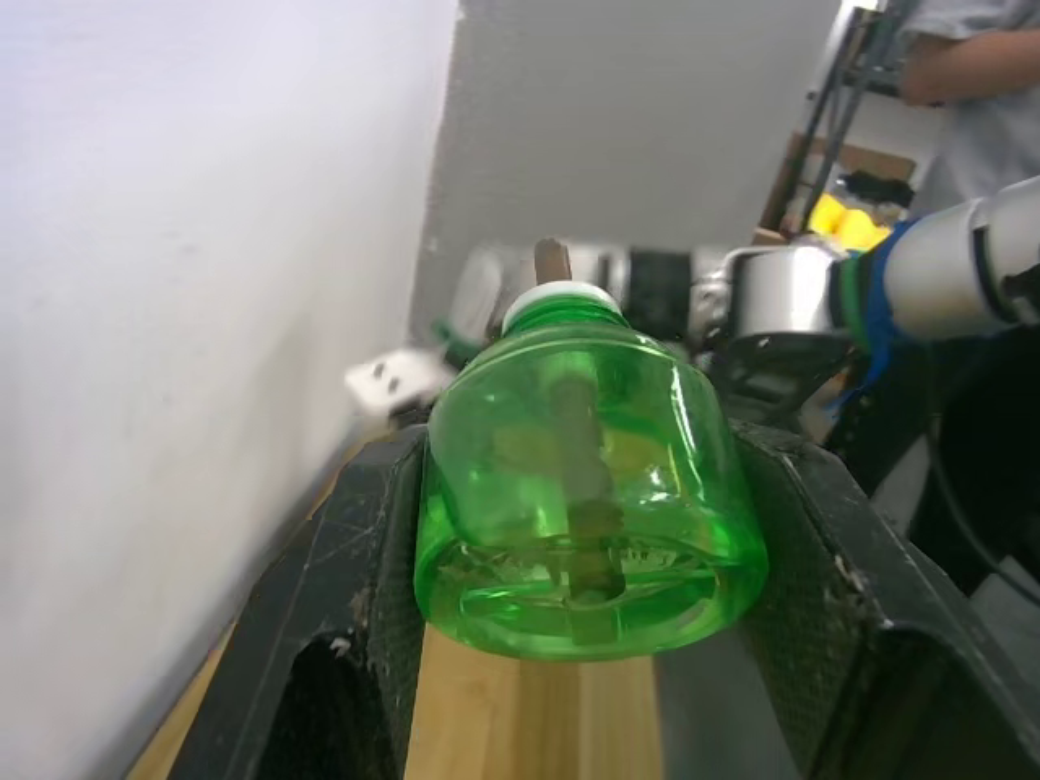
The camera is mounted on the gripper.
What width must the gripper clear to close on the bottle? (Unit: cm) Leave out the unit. 4.0
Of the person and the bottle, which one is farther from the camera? person
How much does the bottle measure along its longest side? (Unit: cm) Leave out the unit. 5.8
